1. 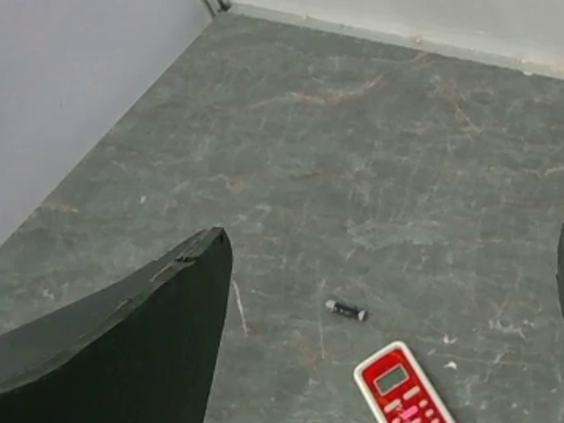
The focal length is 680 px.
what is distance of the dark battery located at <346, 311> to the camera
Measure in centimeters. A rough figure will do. 66cm
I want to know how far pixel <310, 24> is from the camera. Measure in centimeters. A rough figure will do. 97cm
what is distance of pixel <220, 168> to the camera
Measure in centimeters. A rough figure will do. 86cm
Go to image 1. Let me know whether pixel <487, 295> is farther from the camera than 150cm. nope
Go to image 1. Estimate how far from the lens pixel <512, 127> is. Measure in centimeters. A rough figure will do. 71cm
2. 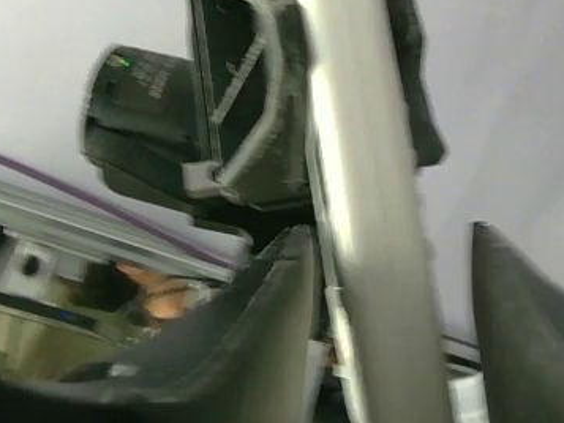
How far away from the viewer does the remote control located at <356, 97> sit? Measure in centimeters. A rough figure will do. 13cm
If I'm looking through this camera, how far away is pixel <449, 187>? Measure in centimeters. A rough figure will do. 70cm
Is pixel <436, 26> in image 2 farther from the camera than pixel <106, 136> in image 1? nope
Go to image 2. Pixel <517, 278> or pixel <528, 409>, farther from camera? pixel <517, 278>
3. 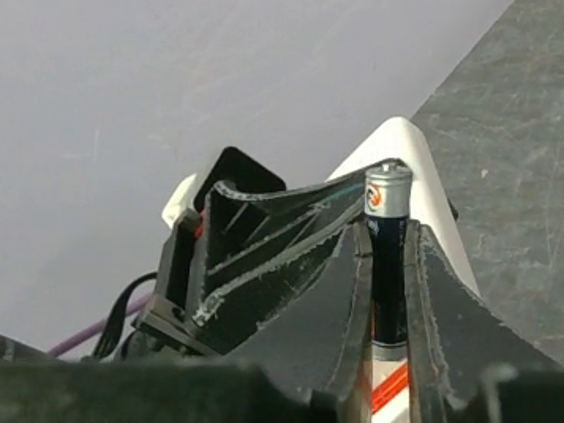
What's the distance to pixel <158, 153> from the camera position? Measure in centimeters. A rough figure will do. 68cm
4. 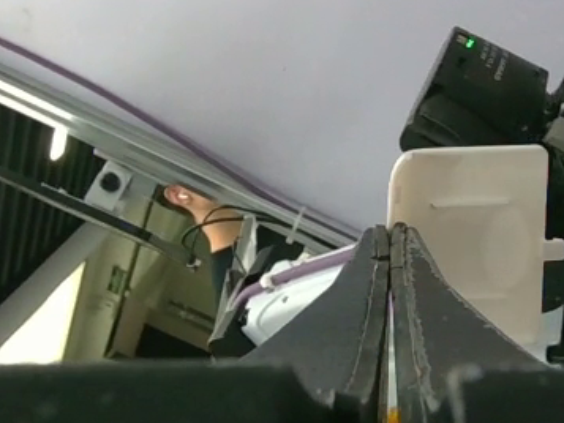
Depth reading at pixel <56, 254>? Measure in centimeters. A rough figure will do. 478cm
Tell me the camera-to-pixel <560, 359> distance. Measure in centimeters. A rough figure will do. 40cm
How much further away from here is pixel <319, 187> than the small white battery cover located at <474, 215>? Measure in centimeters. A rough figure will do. 67cm
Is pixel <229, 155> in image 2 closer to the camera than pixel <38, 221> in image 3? yep
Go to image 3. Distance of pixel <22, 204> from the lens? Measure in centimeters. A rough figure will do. 64cm
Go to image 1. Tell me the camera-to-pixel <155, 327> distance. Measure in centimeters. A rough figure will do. 11cm
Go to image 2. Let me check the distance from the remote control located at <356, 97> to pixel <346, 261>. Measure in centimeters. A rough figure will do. 3cm
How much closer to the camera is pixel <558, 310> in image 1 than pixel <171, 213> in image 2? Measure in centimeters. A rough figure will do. 18cm
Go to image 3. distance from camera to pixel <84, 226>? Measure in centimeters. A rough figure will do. 67cm
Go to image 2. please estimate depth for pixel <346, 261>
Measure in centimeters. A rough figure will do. 13cm
